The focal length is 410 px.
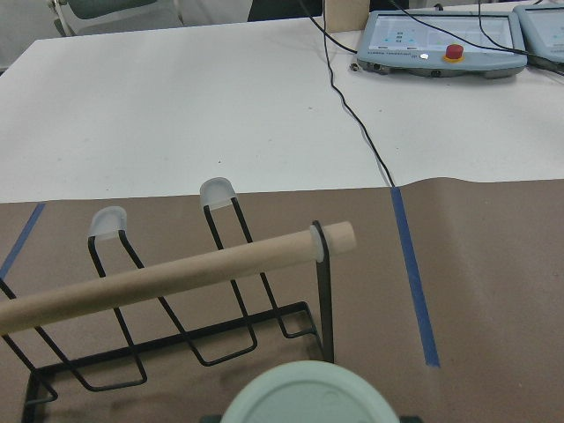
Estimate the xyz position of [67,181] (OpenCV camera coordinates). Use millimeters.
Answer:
(-346, -52, 660)

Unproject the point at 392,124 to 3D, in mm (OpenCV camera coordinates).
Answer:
(183, -149, 683)

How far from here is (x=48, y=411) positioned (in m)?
0.312

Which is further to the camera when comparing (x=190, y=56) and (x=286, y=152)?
(x=190, y=56)

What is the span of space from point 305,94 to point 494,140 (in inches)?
13.14

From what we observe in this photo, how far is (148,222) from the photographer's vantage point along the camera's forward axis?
1.442 feet

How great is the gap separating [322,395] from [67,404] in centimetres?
25.6

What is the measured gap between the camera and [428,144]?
642mm

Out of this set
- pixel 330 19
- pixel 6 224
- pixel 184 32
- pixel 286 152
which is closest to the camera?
pixel 6 224

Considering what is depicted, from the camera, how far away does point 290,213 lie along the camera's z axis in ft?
1.411

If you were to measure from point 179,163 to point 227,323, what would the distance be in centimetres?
38.9

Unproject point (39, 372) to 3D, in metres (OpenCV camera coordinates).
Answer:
(-0.195, 0.127, 0.327)

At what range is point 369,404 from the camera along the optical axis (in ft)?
0.472

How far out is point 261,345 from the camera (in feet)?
1.092

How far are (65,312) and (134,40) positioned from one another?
3.261 ft

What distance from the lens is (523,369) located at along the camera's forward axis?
30.5 cm

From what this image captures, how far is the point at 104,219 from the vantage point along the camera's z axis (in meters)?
0.230

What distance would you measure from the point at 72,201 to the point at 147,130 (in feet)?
0.970

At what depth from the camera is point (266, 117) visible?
73.0 centimetres

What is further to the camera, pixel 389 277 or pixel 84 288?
pixel 389 277

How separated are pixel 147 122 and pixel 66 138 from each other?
0.147 metres

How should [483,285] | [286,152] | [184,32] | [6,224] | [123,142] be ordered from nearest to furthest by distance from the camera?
[483,285]
[6,224]
[286,152]
[123,142]
[184,32]

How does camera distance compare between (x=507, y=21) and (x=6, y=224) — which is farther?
(x=507, y=21)
